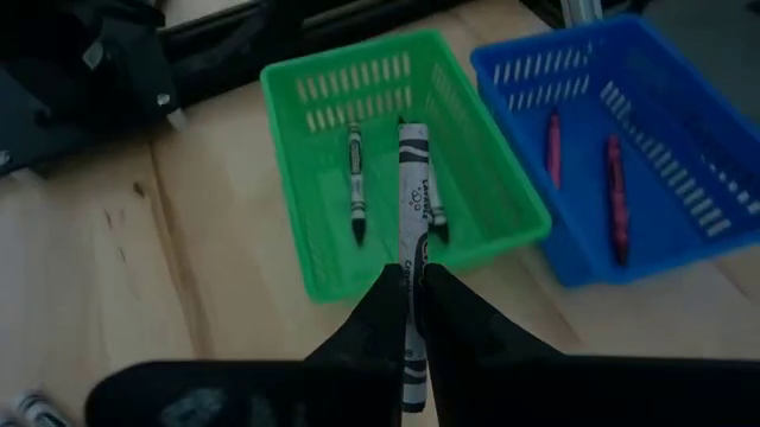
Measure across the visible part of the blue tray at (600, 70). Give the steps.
Actual size ≈ 11.1 cm
Opposite edges: (527, 173), (732, 108)
Apparent size = √((732 − 527)² + (173 − 108)²) = 215 px
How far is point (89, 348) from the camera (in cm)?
21.1
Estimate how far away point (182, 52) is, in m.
0.303
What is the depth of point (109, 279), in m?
0.230
